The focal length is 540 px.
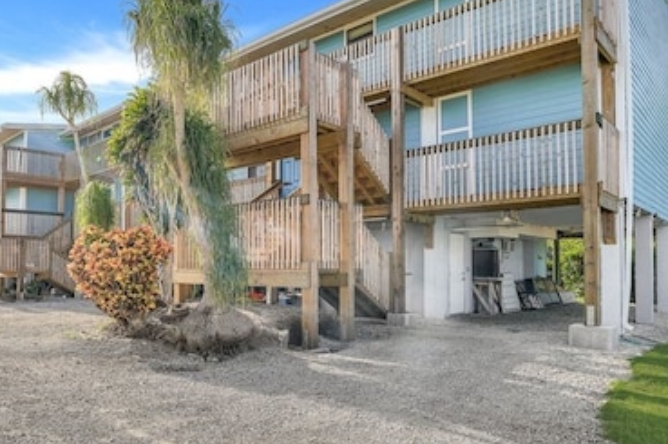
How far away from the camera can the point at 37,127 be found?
24.5 metres

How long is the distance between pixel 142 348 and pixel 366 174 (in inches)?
223

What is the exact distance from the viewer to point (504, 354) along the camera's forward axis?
27.5 ft

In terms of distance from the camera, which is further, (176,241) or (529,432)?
(176,241)

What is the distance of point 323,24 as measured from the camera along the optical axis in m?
15.2

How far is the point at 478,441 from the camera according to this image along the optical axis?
4.34 meters

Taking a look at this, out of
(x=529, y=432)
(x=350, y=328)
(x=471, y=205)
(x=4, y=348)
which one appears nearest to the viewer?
(x=529, y=432)

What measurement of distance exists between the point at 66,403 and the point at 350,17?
41.7 feet

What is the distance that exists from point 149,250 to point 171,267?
1.25 metres

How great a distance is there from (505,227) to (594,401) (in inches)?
331

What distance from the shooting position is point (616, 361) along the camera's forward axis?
26.5 ft

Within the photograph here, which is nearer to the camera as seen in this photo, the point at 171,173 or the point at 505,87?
the point at 171,173

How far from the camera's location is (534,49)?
10.6 m

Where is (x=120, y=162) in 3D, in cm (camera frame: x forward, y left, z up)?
(892, 371, 103)

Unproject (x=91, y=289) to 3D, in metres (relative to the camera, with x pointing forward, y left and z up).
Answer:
(9.11, 4.39, -1.20)

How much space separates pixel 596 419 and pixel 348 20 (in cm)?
1254

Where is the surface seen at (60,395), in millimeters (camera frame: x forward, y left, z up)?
(5199, 2884, -1829)

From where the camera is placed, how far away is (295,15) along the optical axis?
49.3ft

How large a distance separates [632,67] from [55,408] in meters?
12.5

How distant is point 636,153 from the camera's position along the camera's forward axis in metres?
12.5

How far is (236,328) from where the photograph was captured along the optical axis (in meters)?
8.01

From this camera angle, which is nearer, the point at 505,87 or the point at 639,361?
the point at 639,361

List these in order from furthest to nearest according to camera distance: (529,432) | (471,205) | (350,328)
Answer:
(471,205)
(350,328)
(529,432)
